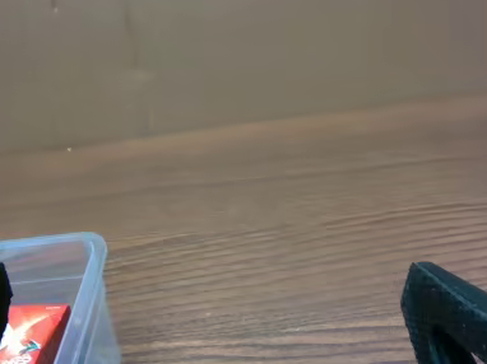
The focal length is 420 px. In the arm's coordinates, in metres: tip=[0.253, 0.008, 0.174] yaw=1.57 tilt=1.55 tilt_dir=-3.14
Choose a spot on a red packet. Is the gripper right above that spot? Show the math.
Red packet: at (36, 332)
Going straight down, the gripper lands: below the image
Error right in the image ≈ -0.114 m
Error up in the image ≈ 0.094 m
Image right, in the arm's axes = (cos(yaw), sin(yaw)) = (cos(1.57), sin(1.57)) = (0.001, 1.000)
Image up, in the arm's axes = (-sin(yaw), cos(yaw)) = (-1.000, 0.001)
Move = error right × image right + error up × image up = -0.114 × (0.001, 1.000) + 0.094 × (-1.000, 0.001) = (-0.094, -0.114) m
Goal = tip + move = (0.253, 0.008) + (-0.094, -0.114) = (0.159, -0.106) m
Length of the move = √((-0.094)² + (-0.114)²) = 0.148 m
Lined up (within 0.02 m)? 0.148 ≥ 0.02, so no
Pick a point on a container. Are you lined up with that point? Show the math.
Container: at (92, 275)
Going straight down, the gripper lands: below the image
Error right in the image ≈ -0.079 m
Error up in the image ≈ 0.111 m
Image right, in the arm's axes = (cos(yaw), sin(yaw)) = (cos(1.57), sin(1.57)) = (0.001, 1.000)
Image up, in the arm's axes = (-sin(yaw), cos(yaw)) = (-1.000, 0.001)
Move = error right × image right + error up × image up = -0.079 × (0.001, 1.000) + 0.111 × (-1.000, 0.001) = (-0.111, -0.079) m
Goal = tip + move = (0.253, 0.008) + (-0.111, -0.079) = (0.142, -0.071) m
Length of the move = √((-0.111)² + (-0.079)²) = 0.136 m
Lined up (within 0.02 m)? 0.136 ≥ 0.02, so no
